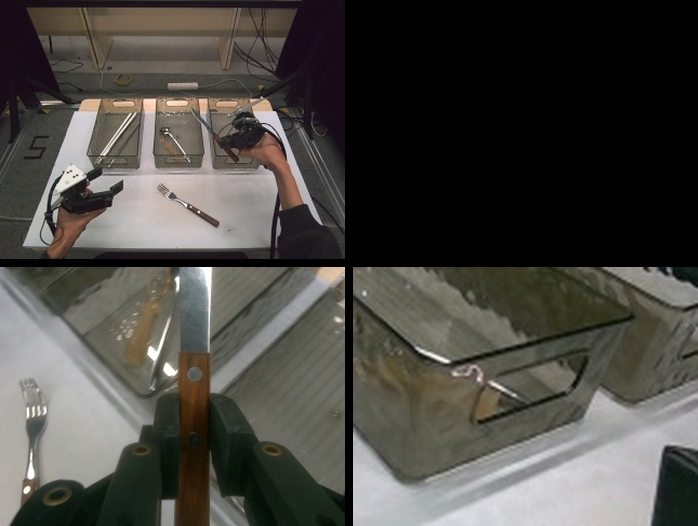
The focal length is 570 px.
Which of pixel column 393, row 423 and pixel column 432, row 333 is at the greater distance from the camera?
1) pixel column 432, row 333 2) pixel column 393, row 423
1
Pixel column 510, row 364 further away than pixel column 540, row 392?
1) Yes 2) No
2
Say the depth of pixel column 499, row 353.
1) 17 centimeters 2) 11 centimeters 3) 27 centimeters
3
Give me the range from the camera to pixel column 556, row 288.
1) 18 centimeters 2) 79 centimeters 3) 164 centimeters 4) 38 centimeters
4
